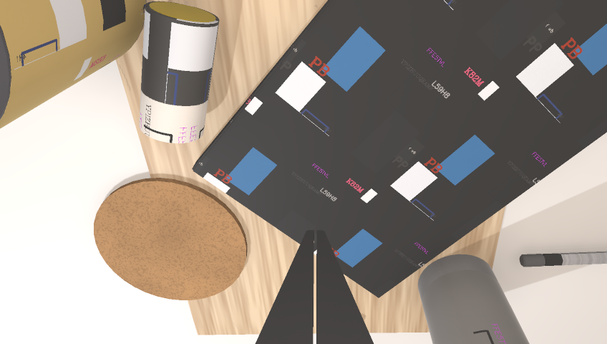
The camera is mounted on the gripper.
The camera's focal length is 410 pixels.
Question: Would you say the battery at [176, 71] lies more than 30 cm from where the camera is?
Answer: no

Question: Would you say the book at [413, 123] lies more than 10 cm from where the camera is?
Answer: yes

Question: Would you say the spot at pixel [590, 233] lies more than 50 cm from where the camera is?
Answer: no

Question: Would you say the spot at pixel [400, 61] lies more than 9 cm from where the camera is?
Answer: yes

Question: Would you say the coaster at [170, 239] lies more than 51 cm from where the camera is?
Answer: no

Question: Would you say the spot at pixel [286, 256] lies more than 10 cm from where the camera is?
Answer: yes

